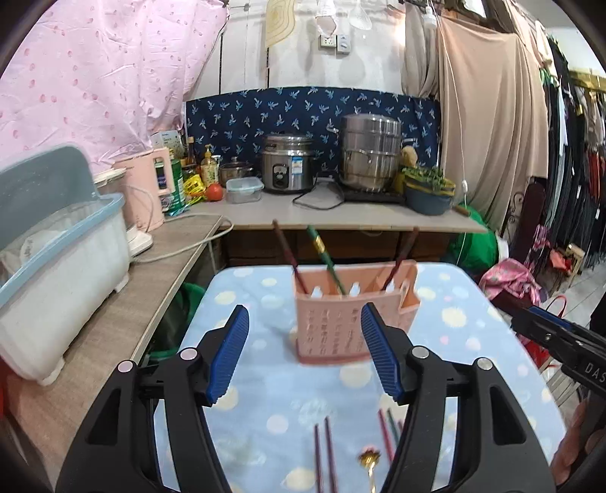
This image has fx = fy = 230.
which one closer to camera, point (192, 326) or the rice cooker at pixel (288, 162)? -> From the camera's viewpoint, the closer of point (192, 326) and the rice cooker at pixel (288, 162) is point (192, 326).
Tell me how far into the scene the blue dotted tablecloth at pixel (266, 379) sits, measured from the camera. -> In camera coordinates, the blue dotted tablecloth at pixel (266, 379) has a depth of 31.1 centimeters.
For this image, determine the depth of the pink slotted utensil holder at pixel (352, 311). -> The pink slotted utensil holder at pixel (352, 311) is at a depth of 28.4 centimeters.
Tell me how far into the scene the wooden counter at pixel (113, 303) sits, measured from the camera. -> In camera coordinates, the wooden counter at pixel (113, 303) has a depth of 33.1 centimeters.
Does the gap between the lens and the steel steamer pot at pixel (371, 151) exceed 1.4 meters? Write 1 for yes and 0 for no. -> 0
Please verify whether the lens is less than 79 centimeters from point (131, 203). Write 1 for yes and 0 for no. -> 1
